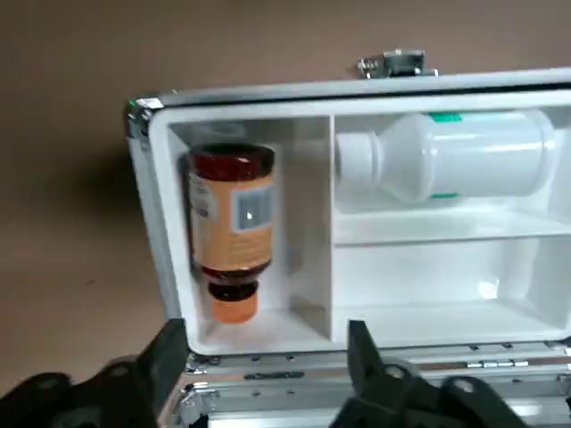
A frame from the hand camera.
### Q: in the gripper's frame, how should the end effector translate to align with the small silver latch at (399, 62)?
Right: 5.6 centimetres, up: 11.8 centimetres

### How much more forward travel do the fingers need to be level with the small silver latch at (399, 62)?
0.8 centimetres

